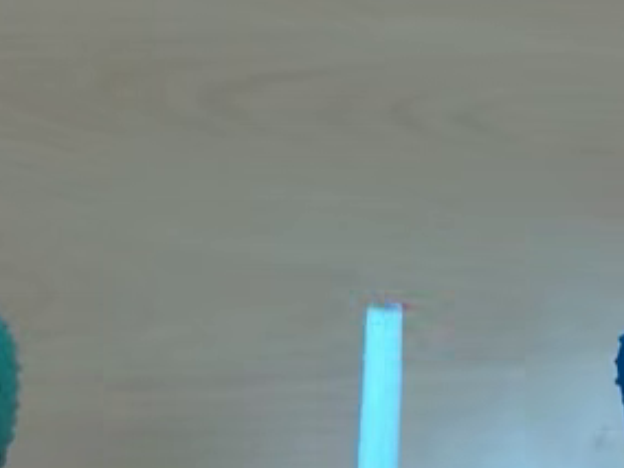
Query: Compare the depth of point x=539, y=141 and point x=251, y=365. Which is farther?
Result: Point x=539, y=141.
Query: Point x=95, y=411 or point x=528, y=3: which one is nearer the camera?
Result: Point x=95, y=411.
Query: How far from the camera would you say point x=69, y=225 is (cm)? Roughly is fine.
Result: 30cm.
Query: Point x=517, y=71: more than 74cm from the lens or not?
Result: Nope.
